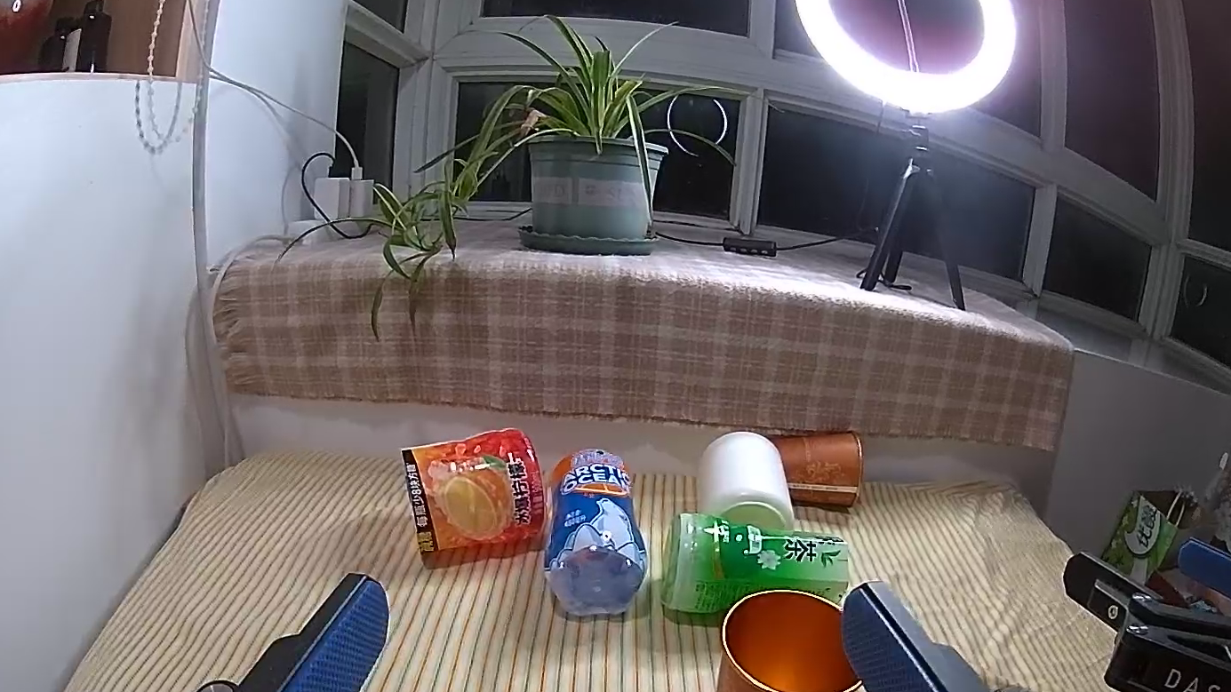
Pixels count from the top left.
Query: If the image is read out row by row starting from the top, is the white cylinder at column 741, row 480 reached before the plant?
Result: no
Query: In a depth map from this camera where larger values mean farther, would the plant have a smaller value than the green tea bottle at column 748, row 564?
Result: no
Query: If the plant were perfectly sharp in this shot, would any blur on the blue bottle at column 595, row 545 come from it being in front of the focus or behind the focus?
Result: in front of the focus
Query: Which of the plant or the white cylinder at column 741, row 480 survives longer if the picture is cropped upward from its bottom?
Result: the plant
